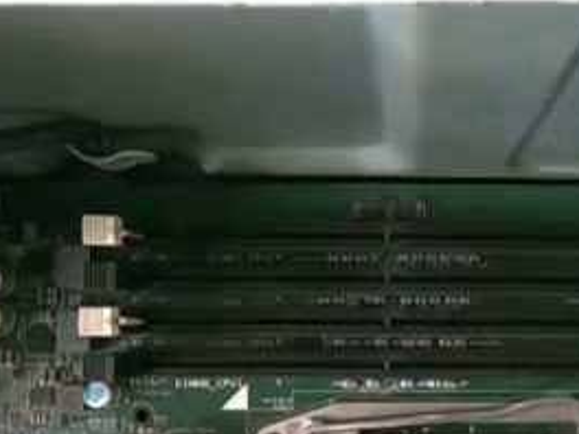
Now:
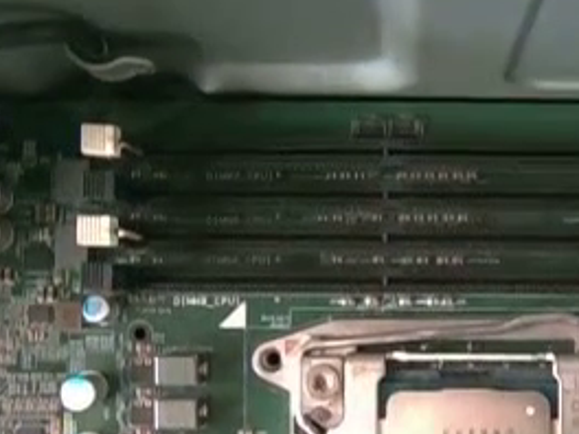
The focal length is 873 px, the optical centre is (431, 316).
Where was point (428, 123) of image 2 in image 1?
[430, 205]
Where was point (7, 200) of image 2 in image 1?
[9, 284]
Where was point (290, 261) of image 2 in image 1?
[292, 345]
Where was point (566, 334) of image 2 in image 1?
[569, 417]
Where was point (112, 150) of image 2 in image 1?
[113, 239]
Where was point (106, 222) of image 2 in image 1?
[107, 314]
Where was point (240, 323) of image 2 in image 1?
[242, 405]
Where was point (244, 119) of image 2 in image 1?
[246, 201]
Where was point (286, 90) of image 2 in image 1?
[287, 172]
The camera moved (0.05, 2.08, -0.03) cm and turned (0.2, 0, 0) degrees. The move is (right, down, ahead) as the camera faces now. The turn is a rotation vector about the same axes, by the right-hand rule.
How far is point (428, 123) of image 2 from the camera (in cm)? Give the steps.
In image 1: (430, 205)
Lens distortion: small
With the camera's turn undone = (430, 205) rotated by (-0.2, 0, 0) degrees = (430, 208)
Parallax in y = 208 - 123 = 85 px
Pixels from centre = 208 - 316 = -108 px
Depth = (focal length * move down - pixels from centre * move ahead) / parallax = (873 * 2.08 - (-108) * (-0.03)) / 85 = (1815.84 - 3.24) / 85 = 1812.6 / 85 = 21.3 cm
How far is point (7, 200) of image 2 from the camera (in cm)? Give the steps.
In image 1: (9, 284)
Lens distortion: small
With the camera's turn undone = (9, 284) rotated by (-0.2, 0, 0) degrees = (9, 287)
Parallax in y = 287 - 200 = 87 px
Pixels from centre = 287 - 316 = -29 px
Depth = (focal length * move down - pixels from centre * move ahead) / parallax = (873 * 2.08 - (-29) * (-0.03)) / 87 = (1815.84 - 0.87) / 87 = 1814.97 / 87 = 20.9 cm
